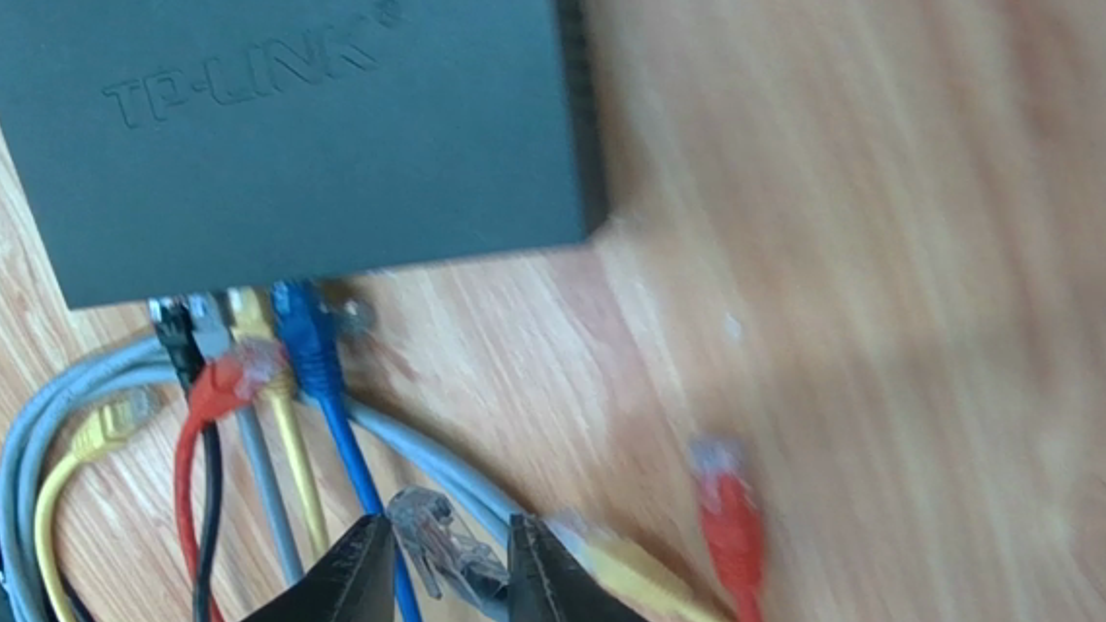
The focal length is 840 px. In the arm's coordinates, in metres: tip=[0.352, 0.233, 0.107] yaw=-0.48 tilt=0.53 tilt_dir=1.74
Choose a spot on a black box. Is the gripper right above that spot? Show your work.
Black box: pixel (273, 129)
Going straight down, the gripper lands at: (562, 360)
Error right in the picture ≈ -0.067 m
Error up in the picture ≈ 0.060 m
Picture right, in the arm's axes = (cos(yaw), sin(yaw)) = (cos(-0.48), sin(-0.48)) = (0.887, -0.462)
Picture up, in the arm's axes = (-sin(yaw), cos(yaw)) = (0.462, 0.887)
Move = error right × picture right + error up × picture up = -0.067 × (0.887, -0.462) + 0.060 × (0.462, 0.887) = (-0.032, 0.084) m
Target = tip + move = (0.352, 0.233) + (-0.032, 0.084) = (0.320, 0.317) m
Distance to move = √((-0.032)² + 0.084²) = 0.090 m
Lined up (within 0.02 m)? 0.090 ≥ 0.02, so no
